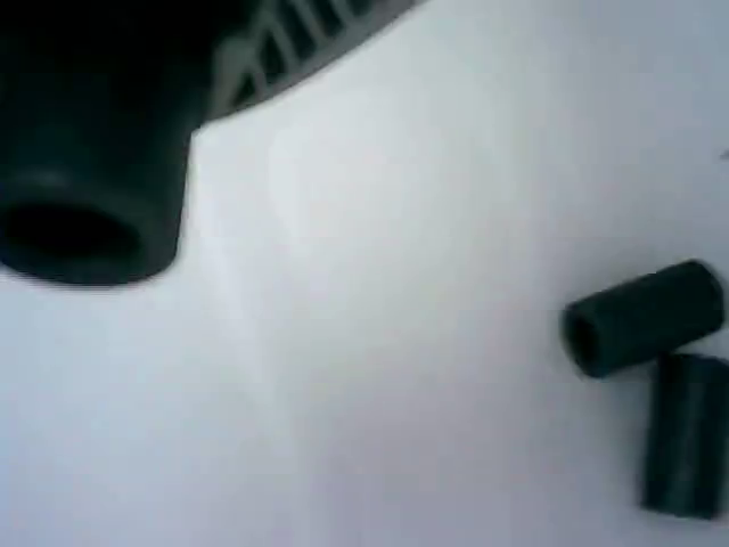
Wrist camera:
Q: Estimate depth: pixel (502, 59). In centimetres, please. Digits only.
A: 22.9
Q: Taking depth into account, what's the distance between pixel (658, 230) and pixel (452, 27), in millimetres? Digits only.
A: 129
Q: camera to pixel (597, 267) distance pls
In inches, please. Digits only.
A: 9.4
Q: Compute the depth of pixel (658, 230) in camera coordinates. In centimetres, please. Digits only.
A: 23.4
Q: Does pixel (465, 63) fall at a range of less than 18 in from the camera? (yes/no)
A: yes
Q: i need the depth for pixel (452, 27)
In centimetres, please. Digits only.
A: 22.9
